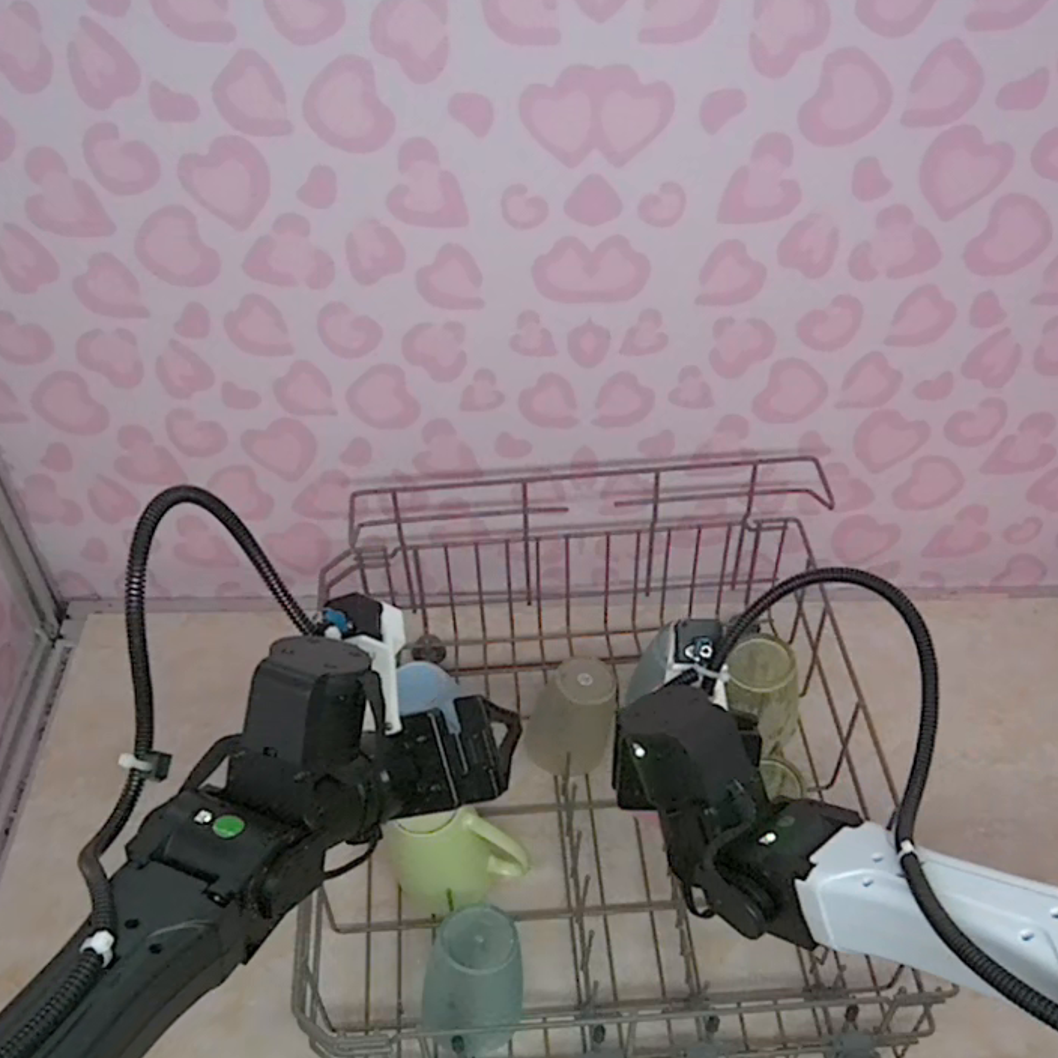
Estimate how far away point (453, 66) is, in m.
0.859
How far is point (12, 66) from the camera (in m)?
0.848
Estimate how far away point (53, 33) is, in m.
0.837
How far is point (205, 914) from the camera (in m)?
0.530
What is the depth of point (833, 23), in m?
0.844
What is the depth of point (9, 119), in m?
0.877
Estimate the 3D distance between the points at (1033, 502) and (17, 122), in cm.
100.3
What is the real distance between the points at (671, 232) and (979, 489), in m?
0.440
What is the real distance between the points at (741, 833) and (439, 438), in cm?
58.1
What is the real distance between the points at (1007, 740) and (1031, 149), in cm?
53.0
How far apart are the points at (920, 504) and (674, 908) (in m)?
0.530
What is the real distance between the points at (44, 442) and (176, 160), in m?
0.329
